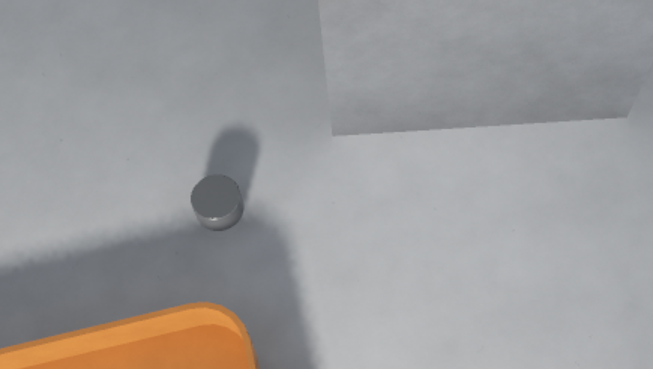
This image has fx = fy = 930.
Range to pixel (x=189, y=320)? Roughly is fine.
Answer: 825 mm.
What's the straight distance from the cylinder near (x=216, y=203) over to pixel (x=198, y=305)? Roughly is fine.
Answer: 108 mm.
Guess how far pixel (x=602, y=314) is from the lens. Roughly is fine.
Answer: 830 mm.
Less than 400 mm from the camera: is that where the cylinder near (x=216, y=203) is? Answer yes or no.
Answer: No.
